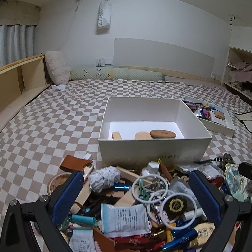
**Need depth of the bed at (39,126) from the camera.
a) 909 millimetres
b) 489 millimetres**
b

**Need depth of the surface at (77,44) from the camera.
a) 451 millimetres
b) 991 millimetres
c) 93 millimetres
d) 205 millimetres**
b

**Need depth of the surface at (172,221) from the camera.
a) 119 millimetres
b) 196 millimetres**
b

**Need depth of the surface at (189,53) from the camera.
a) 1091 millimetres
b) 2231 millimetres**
a

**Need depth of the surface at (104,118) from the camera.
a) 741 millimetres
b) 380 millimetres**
b

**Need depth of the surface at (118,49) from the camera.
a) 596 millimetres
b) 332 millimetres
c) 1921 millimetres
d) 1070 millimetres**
d

